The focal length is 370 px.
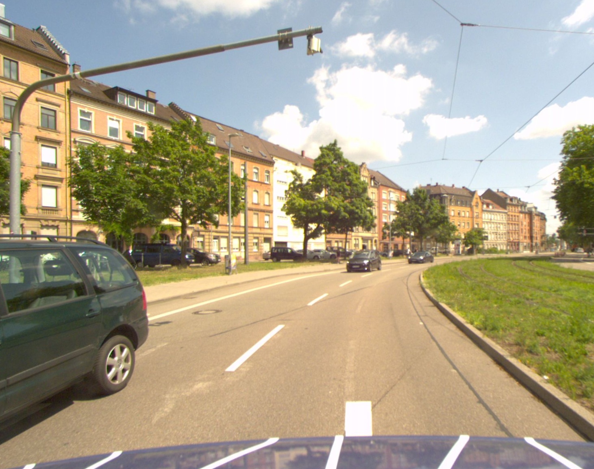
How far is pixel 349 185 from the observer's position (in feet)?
132

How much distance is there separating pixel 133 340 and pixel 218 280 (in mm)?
16132

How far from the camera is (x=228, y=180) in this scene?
26.9 meters

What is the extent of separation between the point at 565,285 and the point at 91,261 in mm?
15911

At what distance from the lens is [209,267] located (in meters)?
30.0

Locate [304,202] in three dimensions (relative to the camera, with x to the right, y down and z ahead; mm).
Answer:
(1003, -3012, 35552)

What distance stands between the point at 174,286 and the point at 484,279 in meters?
14.5

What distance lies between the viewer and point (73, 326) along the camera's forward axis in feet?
12.7

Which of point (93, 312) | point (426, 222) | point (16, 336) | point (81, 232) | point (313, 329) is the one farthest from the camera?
point (426, 222)

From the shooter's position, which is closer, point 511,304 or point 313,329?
point 313,329

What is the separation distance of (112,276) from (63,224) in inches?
1443

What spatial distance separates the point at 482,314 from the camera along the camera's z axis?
8.11m

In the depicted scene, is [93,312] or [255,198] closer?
[93,312]

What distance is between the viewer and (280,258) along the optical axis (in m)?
42.7

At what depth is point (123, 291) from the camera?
4882 mm

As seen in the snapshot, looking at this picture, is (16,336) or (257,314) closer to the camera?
(16,336)

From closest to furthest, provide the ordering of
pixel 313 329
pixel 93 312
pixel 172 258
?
pixel 93 312 → pixel 313 329 → pixel 172 258

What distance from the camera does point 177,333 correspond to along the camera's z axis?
27.2ft

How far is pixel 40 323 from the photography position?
4.02 m

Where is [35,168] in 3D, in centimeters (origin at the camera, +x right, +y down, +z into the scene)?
(-2196, -555, 3502)

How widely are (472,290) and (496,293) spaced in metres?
0.90

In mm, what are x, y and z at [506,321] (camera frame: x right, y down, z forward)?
(4532, 1865, 7393)

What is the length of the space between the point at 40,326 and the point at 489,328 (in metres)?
6.54
